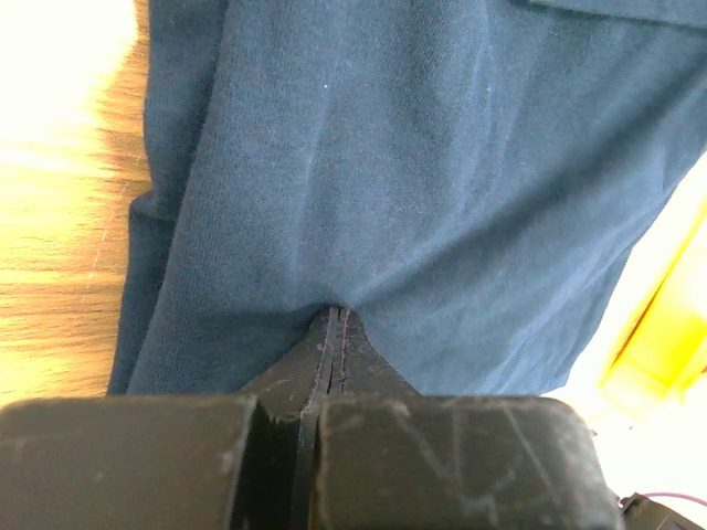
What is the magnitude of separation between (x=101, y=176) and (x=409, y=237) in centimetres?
8.7

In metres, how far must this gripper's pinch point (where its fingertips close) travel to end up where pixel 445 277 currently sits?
0.046

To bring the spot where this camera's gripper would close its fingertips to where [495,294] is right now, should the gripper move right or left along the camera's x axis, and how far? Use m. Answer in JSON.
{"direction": "right", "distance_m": 0.067}

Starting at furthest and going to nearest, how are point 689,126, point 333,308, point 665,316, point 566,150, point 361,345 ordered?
point 665,316, point 689,126, point 566,150, point 333,308, point 361,345

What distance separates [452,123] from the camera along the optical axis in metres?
0.125

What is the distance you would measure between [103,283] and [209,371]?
3.6 cm

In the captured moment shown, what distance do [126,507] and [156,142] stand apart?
3.28 inches

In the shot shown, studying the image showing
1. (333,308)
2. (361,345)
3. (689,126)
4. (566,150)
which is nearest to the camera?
(361,345)

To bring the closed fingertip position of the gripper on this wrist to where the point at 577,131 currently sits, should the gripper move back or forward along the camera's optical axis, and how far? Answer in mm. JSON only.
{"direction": "forward", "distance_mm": 32}

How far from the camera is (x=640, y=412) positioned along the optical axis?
42.3cm

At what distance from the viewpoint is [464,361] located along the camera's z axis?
208mm

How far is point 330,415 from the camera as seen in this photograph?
0.034 m

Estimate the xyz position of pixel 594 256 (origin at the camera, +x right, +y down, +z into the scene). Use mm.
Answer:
(131, -8, 236)

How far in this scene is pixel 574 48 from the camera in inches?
6.20

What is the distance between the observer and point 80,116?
0.087m

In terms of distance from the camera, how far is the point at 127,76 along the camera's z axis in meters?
0.088

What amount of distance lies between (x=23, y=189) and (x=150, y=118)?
29 millimetres

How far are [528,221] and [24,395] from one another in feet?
0.600

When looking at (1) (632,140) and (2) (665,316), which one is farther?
(2) (665,316)

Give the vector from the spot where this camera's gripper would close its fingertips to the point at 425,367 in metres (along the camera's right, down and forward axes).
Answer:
(0.037, 0.026, 0.042)

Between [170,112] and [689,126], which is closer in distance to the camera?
[170,112]

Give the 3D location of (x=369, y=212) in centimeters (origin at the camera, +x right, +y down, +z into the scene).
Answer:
(0.4, -1.7, 12.8)

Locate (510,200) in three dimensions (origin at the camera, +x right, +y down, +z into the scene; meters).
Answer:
(0.063, -0.029, 0.175)

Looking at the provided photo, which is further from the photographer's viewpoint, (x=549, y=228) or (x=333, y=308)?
(x=549, y=228)

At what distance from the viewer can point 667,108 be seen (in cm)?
20.4

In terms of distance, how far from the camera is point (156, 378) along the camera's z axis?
11.1cm
